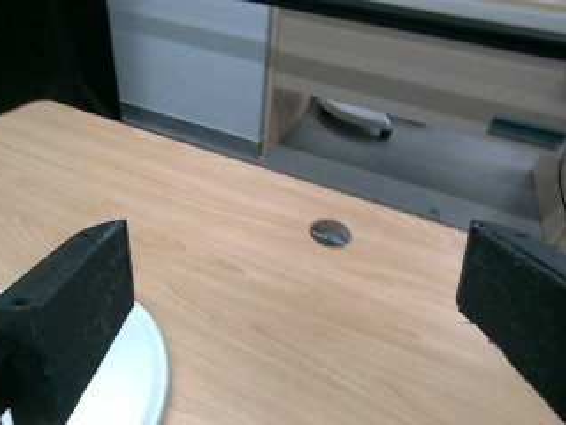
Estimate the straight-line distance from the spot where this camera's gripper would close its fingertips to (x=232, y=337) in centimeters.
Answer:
24.9

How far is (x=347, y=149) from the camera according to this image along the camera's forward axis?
179.7 cm

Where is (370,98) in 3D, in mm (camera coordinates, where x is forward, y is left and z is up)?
(1377, -307, 404)

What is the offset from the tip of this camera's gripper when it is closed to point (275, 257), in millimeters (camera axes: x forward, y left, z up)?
(302, 12, -40)

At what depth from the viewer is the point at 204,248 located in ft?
1.35

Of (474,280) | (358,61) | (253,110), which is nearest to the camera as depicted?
(474,280)

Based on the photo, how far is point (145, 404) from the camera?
275 millimetres

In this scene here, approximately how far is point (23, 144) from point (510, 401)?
0.64m

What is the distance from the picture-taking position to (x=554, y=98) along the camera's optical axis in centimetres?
119.3

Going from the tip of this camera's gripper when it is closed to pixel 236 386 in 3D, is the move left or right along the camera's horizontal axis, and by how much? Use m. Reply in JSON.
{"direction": "left", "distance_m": 0.040}

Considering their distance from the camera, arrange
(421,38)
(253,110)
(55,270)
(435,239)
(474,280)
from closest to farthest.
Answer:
(55,270) < (474,280) < (435,239) < (421,38) < (253,110)

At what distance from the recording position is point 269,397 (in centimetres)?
29.9

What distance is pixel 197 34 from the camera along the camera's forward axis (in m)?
1.41

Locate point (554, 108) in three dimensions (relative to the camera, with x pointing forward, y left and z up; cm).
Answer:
(120.8, -82.4, 31.5)

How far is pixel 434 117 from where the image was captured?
1.34 metres

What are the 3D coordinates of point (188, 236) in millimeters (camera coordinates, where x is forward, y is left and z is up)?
(422, 106, -27)

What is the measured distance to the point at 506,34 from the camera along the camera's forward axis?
2.933 feet

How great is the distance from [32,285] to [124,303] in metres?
0.03

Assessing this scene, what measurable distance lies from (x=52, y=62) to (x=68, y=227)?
49.20 inches

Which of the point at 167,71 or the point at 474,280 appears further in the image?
the point at 167,71

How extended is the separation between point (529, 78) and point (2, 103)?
1909 mm

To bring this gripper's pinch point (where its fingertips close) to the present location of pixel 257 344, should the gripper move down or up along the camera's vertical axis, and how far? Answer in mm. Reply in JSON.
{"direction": "down", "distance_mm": 106}

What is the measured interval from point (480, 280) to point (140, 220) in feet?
1.32

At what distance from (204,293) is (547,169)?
178.0 centimetres

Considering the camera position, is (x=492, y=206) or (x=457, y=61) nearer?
(x=457, y=61)

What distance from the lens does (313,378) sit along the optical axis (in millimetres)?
316

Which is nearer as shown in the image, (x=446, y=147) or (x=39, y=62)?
(x=39, y=62)
